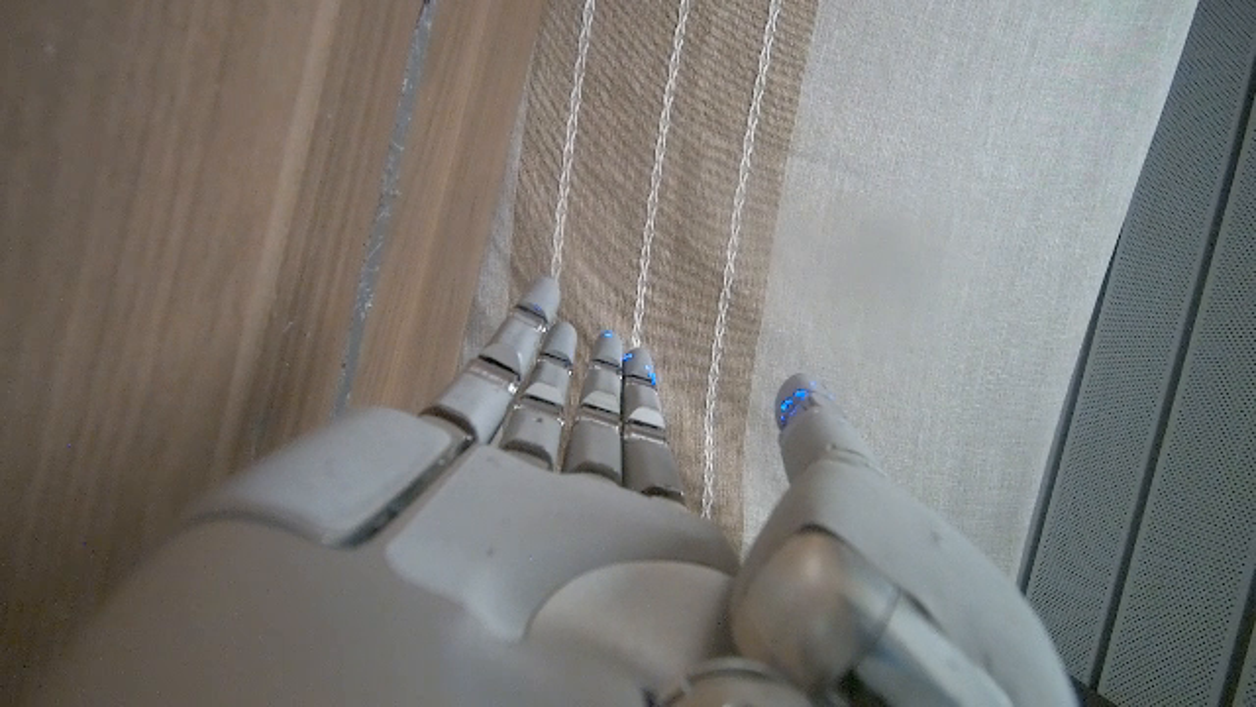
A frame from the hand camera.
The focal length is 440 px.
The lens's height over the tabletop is 12.5 centimetres.
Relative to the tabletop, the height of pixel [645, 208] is 16.5 centimetres.
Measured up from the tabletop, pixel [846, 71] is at 36.3 centimetres.
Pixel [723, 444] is 33.7 centimetres above the tabletop.
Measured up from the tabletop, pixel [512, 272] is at 3.1 centimetres.
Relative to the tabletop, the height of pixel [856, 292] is 45.5 centimetres.
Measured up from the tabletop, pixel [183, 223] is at 0.0 centimetres.
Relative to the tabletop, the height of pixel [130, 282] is 0.0 centimetres.
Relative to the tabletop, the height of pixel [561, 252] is 8.1 centimetres.
